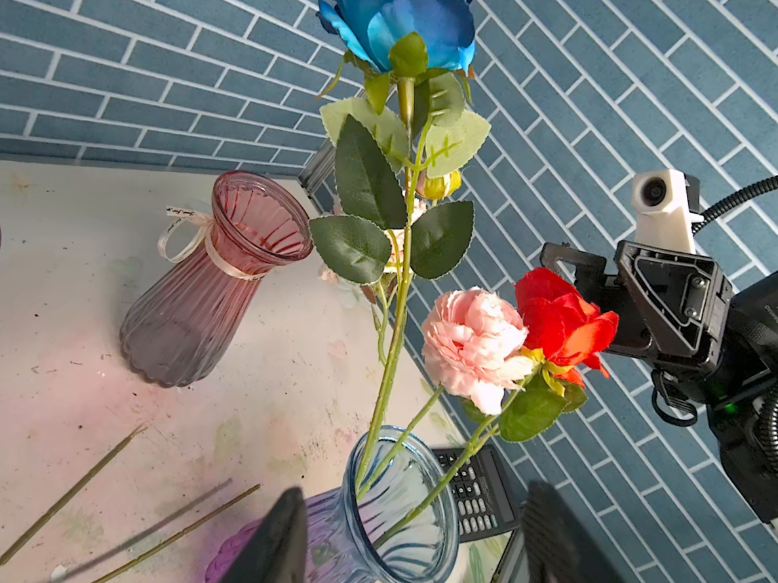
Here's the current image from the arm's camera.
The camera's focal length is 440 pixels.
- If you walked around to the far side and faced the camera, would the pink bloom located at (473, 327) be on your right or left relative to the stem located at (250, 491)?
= left
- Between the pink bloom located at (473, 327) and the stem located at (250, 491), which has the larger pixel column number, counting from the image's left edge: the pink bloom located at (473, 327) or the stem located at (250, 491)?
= the pink bloom
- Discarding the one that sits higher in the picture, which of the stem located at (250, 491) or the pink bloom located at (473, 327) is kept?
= the stem
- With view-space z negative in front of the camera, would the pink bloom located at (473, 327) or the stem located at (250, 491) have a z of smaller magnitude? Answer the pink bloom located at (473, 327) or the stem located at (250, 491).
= the pink bloom
